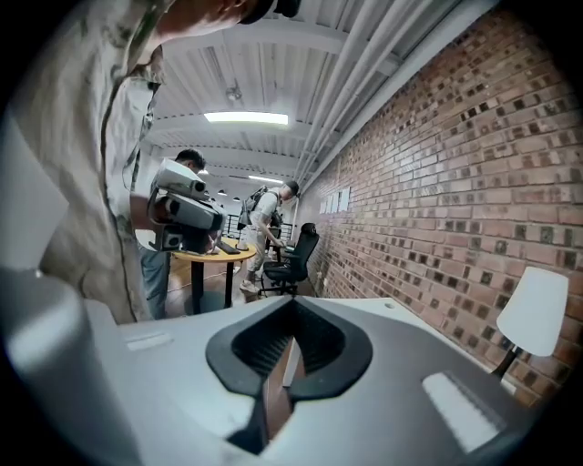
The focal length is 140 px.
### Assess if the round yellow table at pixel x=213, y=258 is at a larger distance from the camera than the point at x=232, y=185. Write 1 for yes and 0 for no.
0

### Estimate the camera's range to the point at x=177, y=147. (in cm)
325

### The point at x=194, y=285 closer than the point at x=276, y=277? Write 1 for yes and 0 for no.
1

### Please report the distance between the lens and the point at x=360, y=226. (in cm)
118

